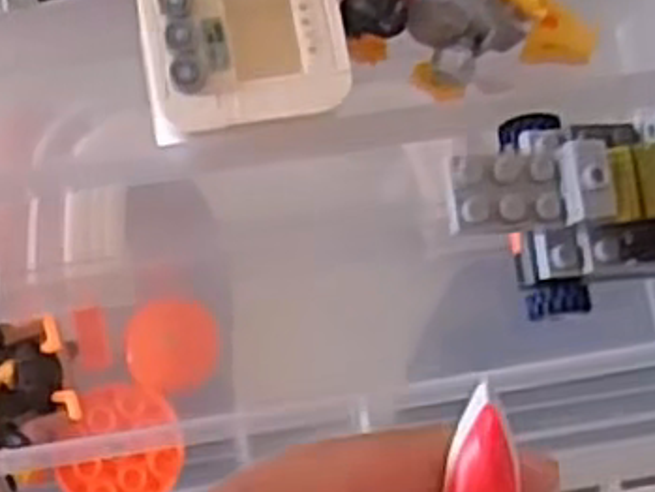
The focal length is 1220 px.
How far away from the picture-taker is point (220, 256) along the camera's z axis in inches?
17.18

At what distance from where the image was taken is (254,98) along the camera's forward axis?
0.259m

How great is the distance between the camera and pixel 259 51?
0.262m

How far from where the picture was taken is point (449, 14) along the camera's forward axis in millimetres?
272

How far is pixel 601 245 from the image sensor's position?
0.863 feet

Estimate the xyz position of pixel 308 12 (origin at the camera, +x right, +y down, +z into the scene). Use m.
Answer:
(-0.004, -0.050, 0.265)

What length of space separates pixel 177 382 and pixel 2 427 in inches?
2.26

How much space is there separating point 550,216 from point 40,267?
6.86 inches

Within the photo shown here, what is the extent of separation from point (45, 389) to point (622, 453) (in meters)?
0.156

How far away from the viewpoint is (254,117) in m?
0.259

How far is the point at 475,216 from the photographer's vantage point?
0.811 ft

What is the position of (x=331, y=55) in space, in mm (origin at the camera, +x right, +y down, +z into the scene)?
(0, -40, 264)

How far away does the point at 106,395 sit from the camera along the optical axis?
293 mm

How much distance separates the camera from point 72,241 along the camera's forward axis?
36.7 centimetres

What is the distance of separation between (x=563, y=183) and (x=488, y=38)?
43mm

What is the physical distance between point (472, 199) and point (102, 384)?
0.339 feet

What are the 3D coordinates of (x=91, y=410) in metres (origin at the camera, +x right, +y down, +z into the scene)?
(-0.057, 0.040, 0.291)
